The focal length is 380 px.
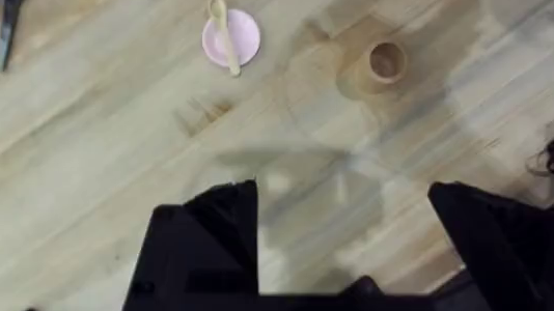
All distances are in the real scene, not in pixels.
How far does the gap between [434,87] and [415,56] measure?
0.164 ft

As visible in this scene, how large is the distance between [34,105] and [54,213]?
15.3 cm

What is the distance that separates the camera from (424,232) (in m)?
0.52

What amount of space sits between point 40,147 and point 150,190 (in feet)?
0.54

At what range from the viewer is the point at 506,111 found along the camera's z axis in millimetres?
536

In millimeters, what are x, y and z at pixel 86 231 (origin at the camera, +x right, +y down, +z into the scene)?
(-261, 104, 503)

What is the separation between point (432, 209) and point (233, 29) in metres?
0.37

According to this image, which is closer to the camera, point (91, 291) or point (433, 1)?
point (91, 291)

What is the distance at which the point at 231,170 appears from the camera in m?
0.52

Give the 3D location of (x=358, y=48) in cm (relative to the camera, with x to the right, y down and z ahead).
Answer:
(11.2, -14.8, 53.3)

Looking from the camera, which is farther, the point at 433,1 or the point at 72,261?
the point at 433,1

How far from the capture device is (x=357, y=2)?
0.54 meters

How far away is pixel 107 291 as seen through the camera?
0.50m

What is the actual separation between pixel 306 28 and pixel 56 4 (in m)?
0.35

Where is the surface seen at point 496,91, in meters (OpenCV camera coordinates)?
(0.301, -0.087, 0.537)

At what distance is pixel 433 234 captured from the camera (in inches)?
20.51

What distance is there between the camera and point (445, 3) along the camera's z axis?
1.773ft

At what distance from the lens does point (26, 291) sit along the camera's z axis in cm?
49.4

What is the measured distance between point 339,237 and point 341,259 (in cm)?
2.9

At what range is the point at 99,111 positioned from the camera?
51.4 centimetres
